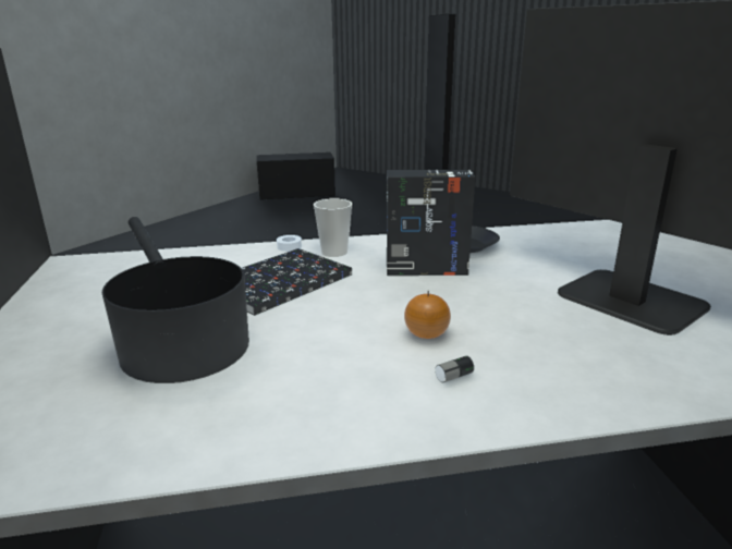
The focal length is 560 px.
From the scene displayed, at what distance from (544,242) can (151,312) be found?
0.905 meters

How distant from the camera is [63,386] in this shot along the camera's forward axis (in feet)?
2.579

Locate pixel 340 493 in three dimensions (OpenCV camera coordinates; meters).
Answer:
(-0.071, 0.605, 1.545)

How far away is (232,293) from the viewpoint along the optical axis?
2.622 feet

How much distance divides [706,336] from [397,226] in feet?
1.832

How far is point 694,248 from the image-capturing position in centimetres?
125.5

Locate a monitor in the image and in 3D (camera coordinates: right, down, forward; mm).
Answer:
[694, 136], at (506, -213, 859)

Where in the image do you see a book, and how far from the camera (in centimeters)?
[289,278], 108.2 centimeters

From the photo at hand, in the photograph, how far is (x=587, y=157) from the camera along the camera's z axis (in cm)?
100.3

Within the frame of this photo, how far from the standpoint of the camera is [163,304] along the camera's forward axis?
0.934 meters

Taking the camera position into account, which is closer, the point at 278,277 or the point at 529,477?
the point at 278,277

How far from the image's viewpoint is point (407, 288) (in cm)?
107.6

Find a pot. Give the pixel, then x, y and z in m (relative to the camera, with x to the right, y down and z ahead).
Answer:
(182,330), at (-0.248, 0.076, 0.760)

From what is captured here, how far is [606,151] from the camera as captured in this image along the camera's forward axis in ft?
3.195

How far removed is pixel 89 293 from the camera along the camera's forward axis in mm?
1068

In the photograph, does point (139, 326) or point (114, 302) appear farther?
point (114, 302)

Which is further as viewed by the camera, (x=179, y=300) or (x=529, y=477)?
(x=529, y=477)

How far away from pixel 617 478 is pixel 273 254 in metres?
1.159

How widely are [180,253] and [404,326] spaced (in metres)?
0.596

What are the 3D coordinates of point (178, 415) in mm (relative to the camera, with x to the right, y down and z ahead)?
(-241, 181, 722)
